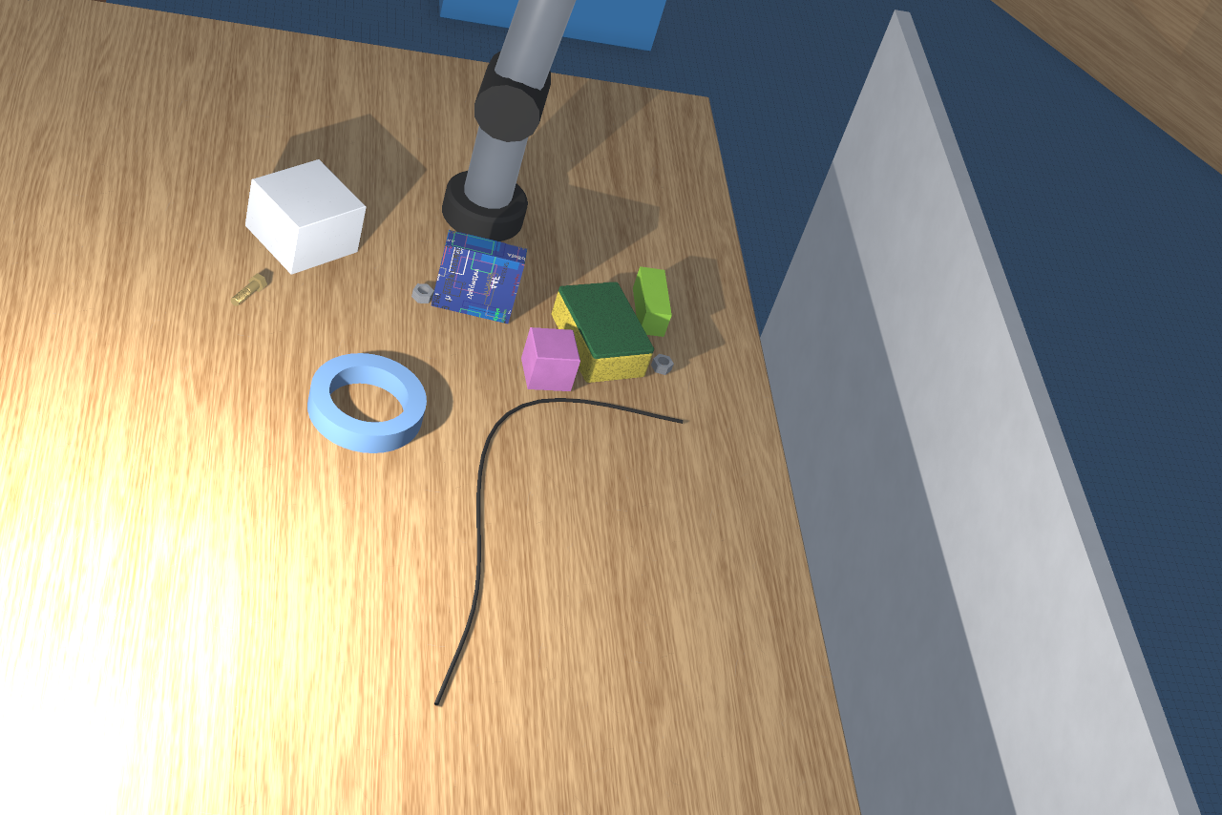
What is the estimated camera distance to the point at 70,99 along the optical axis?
2.00 meters

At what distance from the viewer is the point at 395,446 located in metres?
1.75

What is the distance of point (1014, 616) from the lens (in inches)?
69.64

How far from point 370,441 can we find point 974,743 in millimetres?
665

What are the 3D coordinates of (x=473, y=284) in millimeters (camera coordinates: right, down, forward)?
(-141, -126, 1883)

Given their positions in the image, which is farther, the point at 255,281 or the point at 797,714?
the point at 255,281

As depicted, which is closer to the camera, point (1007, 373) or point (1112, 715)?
point (1112, 715)

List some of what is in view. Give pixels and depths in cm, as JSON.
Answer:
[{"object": "block", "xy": [652, 301], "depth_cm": 195.1}, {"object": "sponge", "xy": [603, 331], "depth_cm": 188.3}]

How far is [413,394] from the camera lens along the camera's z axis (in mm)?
1774

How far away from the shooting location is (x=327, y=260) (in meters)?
1.91

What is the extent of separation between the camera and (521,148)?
1.95 metres

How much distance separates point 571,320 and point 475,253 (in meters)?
0.12

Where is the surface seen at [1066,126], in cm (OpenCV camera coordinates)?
(94.5, -58.3, 381.4)

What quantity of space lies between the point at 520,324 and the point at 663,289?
164mm

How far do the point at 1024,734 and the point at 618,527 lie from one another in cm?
42.7

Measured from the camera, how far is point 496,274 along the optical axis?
187.2 cm

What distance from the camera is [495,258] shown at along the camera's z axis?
6.093 feet
